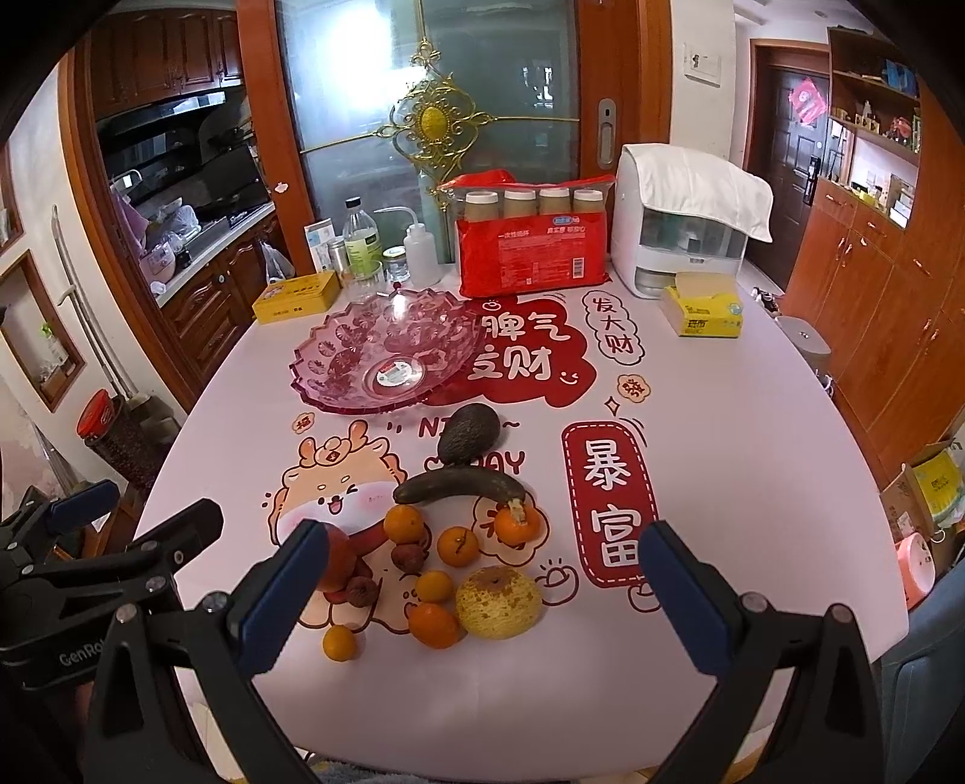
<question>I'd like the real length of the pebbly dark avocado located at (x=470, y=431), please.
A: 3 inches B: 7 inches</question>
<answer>A</answer>
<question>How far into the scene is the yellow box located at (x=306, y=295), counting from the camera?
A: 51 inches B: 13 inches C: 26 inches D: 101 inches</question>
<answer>C</answer>
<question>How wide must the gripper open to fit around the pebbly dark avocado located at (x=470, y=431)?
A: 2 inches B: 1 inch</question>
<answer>A</answer>
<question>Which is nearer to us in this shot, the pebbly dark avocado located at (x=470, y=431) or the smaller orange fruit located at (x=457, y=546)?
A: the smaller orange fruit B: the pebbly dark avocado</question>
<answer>A</answer>
